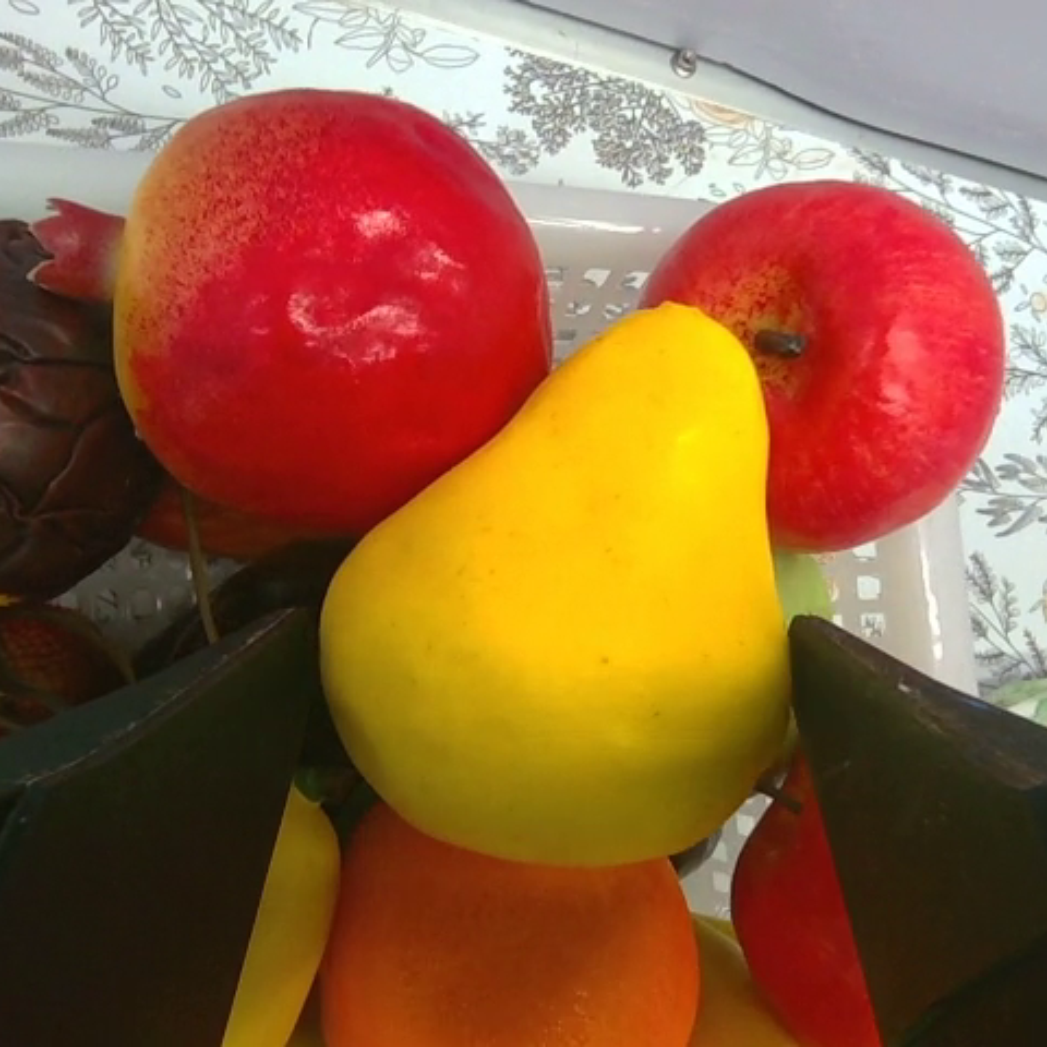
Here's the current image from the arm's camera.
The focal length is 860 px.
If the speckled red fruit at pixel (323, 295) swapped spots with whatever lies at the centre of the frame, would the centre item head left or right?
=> left
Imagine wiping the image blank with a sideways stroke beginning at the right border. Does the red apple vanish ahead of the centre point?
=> yes
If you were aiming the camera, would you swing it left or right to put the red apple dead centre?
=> right
